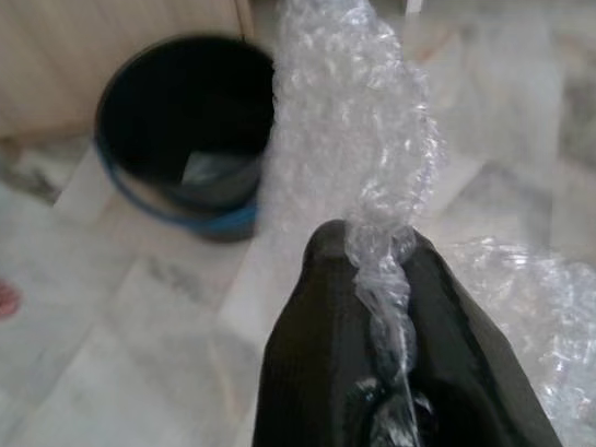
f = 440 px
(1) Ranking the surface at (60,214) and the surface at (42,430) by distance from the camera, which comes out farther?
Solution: the surface at (60,214)
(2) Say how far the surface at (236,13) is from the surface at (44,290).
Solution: 620 mm
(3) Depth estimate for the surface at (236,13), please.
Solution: 709 mm
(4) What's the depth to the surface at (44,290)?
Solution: 855 mm
